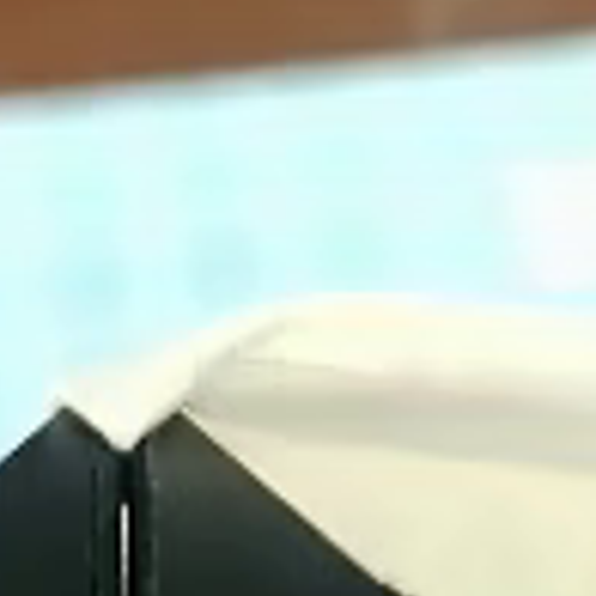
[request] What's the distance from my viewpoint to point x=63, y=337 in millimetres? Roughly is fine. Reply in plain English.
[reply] Roughly 792 millimetres from the viewpoint.
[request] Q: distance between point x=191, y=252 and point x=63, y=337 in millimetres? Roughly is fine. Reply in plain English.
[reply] Looks like 91 millimetres.
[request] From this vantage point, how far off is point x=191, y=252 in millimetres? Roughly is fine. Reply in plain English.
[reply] Somewhere near 832 millimetres.
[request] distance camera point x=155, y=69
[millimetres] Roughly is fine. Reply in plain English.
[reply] Point x=155, y=69 sits about 922 millimetres away.
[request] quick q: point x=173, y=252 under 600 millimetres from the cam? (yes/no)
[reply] No
